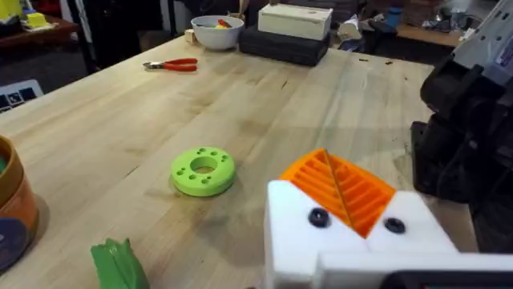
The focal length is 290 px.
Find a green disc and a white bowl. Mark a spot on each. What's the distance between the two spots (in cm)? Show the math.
Green disc: at (203, 165), depth: about 42.6 cm
White bowl: at (218, 39), depth: about 81.7 cm
Difference in the image plane: about 32.9 cm
Depth difference = 81.7 - 42.6 = 39.1 cm
Distance = sqrt(difference in the image plane^2 + depth difference^2) = sqrt(32.9^2 + 39.1^2) = 51.1 cm
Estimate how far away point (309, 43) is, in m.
0.770
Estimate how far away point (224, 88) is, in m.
0.657
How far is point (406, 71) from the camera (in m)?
0.794
